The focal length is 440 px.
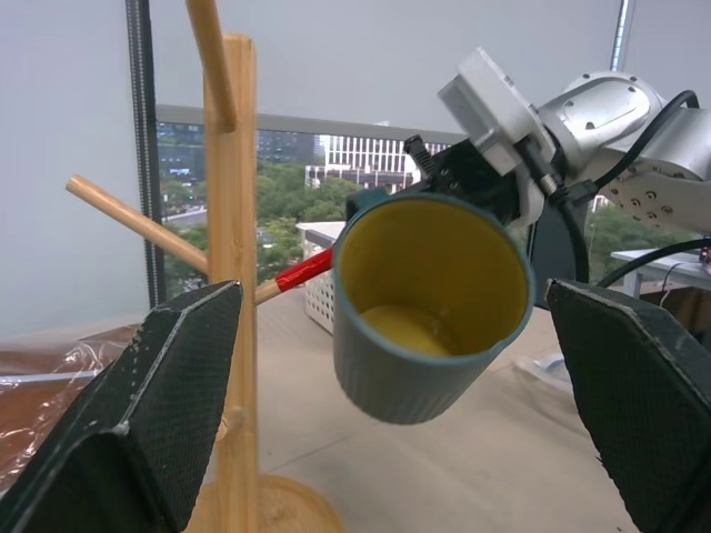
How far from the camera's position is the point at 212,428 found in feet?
0.27

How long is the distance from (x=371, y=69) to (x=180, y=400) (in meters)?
0.93

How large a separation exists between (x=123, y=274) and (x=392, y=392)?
62.0 cm

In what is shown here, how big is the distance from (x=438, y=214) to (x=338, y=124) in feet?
2.42

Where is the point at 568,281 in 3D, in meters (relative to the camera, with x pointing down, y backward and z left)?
(0.003, -0.098, -0.048)

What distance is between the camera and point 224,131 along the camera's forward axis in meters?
0.19

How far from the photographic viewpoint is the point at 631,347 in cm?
7.1

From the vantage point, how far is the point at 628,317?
0.07 meters

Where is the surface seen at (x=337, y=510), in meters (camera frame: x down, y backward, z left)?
(0.170, -0.305, 0.013)

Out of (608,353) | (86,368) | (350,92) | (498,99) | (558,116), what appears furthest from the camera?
(350,92)

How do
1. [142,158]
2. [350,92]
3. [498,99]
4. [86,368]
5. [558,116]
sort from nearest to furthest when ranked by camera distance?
[498,99], [558,116], [86,368], [142,158], [350,92]

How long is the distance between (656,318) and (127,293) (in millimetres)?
740

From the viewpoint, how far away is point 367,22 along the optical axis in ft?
2.83

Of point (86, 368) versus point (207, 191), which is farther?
point (86, 368)

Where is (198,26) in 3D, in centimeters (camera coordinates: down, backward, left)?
(-7.7, -13.7, 5.0)

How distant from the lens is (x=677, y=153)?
0.24 meters

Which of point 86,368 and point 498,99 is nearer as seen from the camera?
point 498,99

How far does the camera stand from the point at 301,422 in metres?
0.41

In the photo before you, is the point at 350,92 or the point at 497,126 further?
the point at 350,92

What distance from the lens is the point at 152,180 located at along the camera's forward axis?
2.250ft

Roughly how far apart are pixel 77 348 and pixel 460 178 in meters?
0.32

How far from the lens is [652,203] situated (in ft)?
0.88

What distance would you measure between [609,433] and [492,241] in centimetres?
13.2
